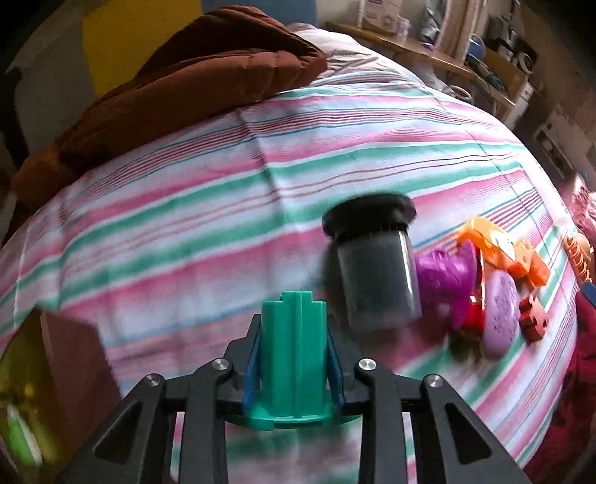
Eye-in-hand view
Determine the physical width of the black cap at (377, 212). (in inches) 0.8 inches
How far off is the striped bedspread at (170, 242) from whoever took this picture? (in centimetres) 14.9 centimetres
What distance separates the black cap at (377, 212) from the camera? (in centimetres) 10.7 centimetres
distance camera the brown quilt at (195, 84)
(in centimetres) 16.7 centimetres
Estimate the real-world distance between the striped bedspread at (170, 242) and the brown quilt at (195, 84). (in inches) 6.6 inches
